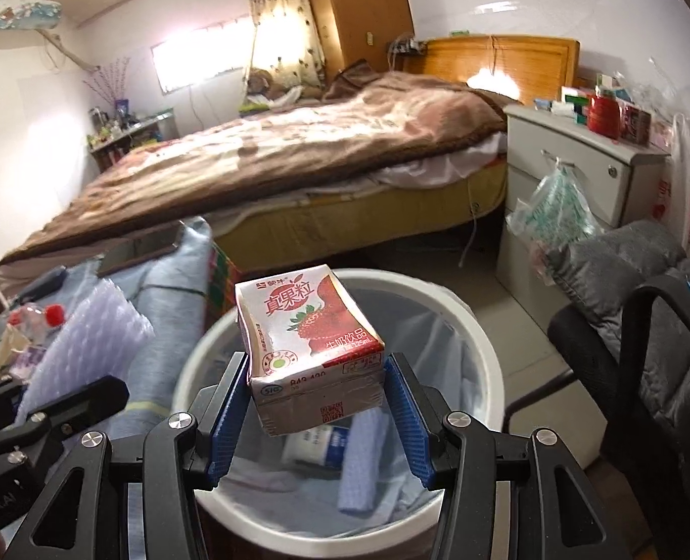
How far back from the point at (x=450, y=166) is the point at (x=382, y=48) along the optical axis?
0.92 meters
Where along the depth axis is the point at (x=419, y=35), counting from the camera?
1.58 meters
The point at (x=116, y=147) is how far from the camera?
1.96 meters
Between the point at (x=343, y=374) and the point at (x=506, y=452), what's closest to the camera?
The point at (x=506, y=452)
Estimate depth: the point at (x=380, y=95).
1.40 meters
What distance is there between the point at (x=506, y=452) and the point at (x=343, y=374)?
0.06 meters
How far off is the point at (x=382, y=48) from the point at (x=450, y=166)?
1.56 meters
